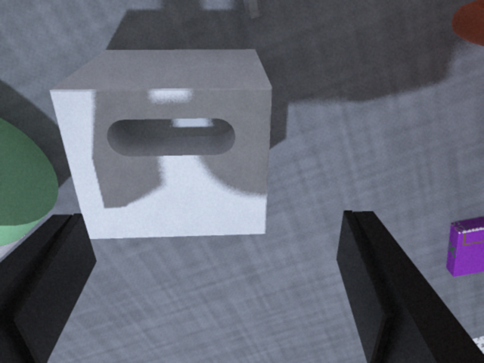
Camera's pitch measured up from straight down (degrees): 30
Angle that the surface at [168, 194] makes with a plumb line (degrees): 90
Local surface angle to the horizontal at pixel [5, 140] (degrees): 90
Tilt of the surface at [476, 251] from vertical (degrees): 90
